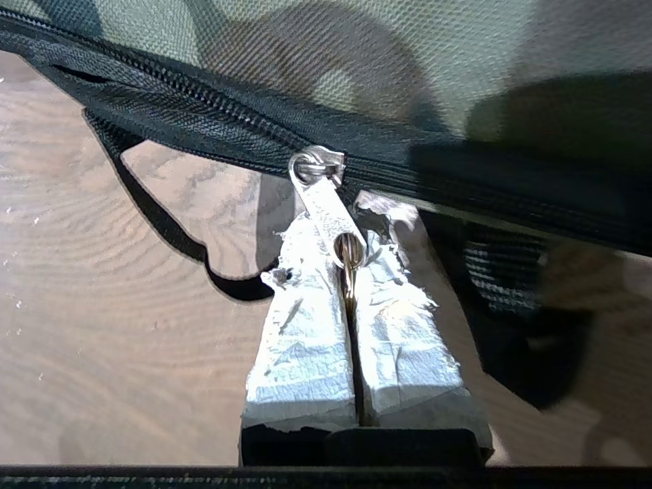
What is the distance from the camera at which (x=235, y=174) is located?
291 mm

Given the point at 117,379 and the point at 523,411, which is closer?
the point at 523,411

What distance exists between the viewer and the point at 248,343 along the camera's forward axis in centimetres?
30.5

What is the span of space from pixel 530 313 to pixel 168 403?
0.267 meters

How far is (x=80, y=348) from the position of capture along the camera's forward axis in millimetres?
361

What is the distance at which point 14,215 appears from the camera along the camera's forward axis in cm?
36.8

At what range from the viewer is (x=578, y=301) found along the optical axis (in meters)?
0.233

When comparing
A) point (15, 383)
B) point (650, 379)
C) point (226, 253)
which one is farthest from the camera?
point (15, 383)

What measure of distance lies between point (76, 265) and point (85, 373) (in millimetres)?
94

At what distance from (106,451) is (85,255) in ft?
0.564

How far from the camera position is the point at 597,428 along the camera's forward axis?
240 millimetres

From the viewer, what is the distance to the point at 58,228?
35.2 cm

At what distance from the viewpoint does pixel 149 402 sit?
13.50 inches

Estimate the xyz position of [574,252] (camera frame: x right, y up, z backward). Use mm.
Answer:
(125, -4, -228)

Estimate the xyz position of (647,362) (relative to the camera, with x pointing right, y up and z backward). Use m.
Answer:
(0.162, -0.060, -0.230)

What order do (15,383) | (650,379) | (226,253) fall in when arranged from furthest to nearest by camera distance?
(15,383) > (226,253) > (650,379)

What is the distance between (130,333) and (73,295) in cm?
6.4

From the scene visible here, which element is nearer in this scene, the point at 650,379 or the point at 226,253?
the point at 650,379

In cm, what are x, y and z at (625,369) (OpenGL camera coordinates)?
(15.4, -6.4, -23.3)

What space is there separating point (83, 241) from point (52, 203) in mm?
44

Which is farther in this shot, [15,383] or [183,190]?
[15,383]

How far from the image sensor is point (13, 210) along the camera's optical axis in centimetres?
36.7

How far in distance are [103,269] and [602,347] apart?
34.1 centimetres
